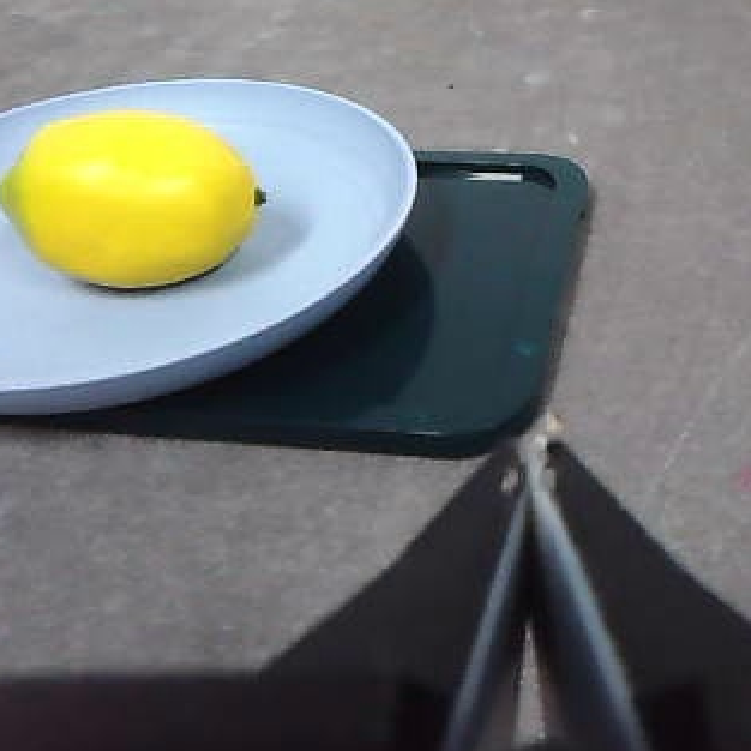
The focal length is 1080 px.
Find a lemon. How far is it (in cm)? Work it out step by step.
Position in the image: (130, 200)
Edges: (130, 111), (130, 286)
Size in the image = 286 - 111 = 175 px
Real size ≈ 5.6 cm
Depth = focal length · real size / size in the image = 1080 · 5.6 / 175 = 34.6 cm
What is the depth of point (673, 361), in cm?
33.4
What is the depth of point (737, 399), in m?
0.318
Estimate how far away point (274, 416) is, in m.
0.313
